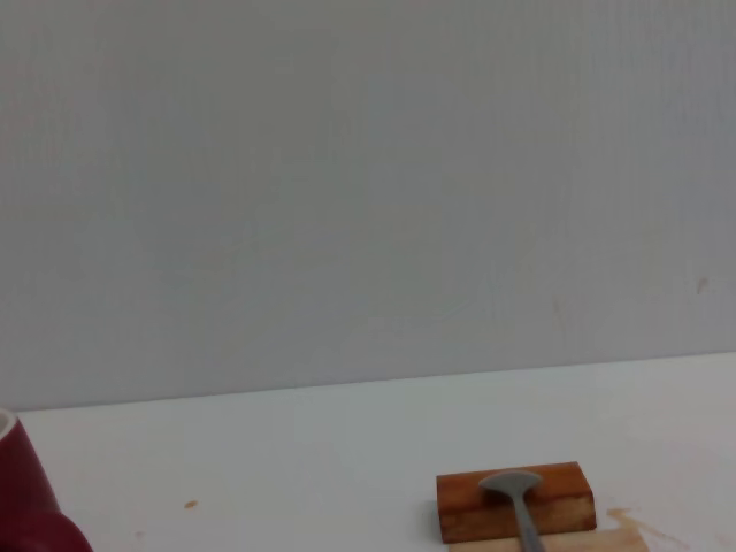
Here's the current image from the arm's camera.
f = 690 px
Operator: From this vantage point, how far off is point (219, 395)?
a. 0.506 metres b. 1.015 metres
Robot: a.
Operator: Verify: point (631, 274) has smaller depth from the camera than point (644, 527).
a. No b. Yes
Robot: a.
Operator: What's the z-distance of point (516, 424) from the camera?
a. 0.130 metres b. 0.187 metres c. 0.385 metres d. 0.268 metres
Robot: c.
